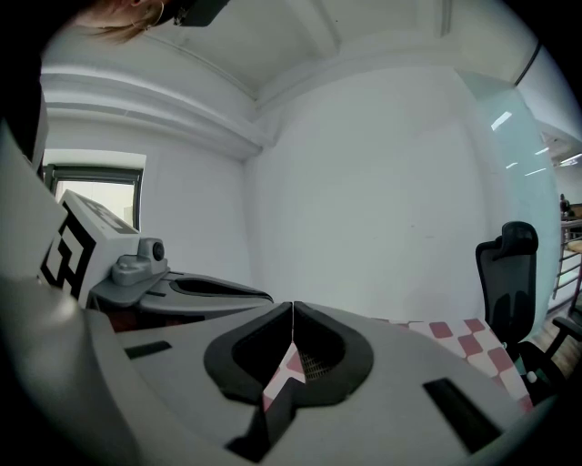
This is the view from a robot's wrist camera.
the point at (x=288, y=197) z-depth: 108cm.
the point at (x=303, y=129) distance to camera: 94cm.
the point at (x=260, y=224) depth (from camera): 126cm.
d(the point at (x=260, y=224), the point at (x=346, y=287)): 91cm.
the point at (x=246, y=223) distance from lens: 136cm.
lens-to-point at (x=274, y=193) distance: 115cm.
the point at (x=365, y=293) distance from the point at (x=274, y=193): 107cm.
